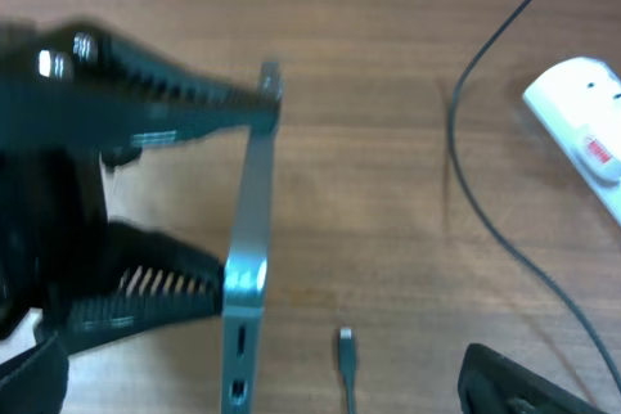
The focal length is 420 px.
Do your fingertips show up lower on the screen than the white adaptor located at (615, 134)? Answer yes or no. Yes.
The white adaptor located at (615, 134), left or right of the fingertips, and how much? Right: 0.252 m.
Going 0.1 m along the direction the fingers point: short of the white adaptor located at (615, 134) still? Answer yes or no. Yes.
